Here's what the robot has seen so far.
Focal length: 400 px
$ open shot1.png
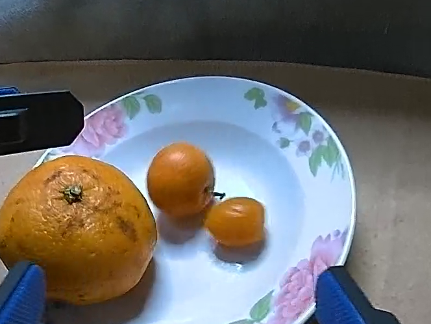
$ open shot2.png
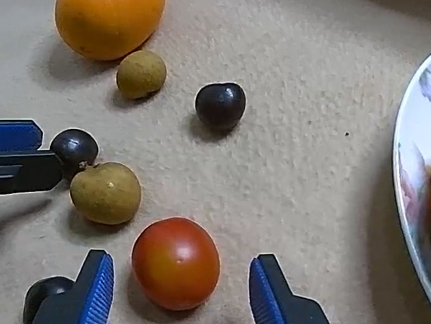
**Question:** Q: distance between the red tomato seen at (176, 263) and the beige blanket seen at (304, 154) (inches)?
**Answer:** 3.1 inches.

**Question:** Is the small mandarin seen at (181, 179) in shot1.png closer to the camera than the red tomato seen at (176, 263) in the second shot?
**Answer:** Nope.

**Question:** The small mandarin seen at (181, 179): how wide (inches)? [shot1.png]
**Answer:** 1.3 inches.

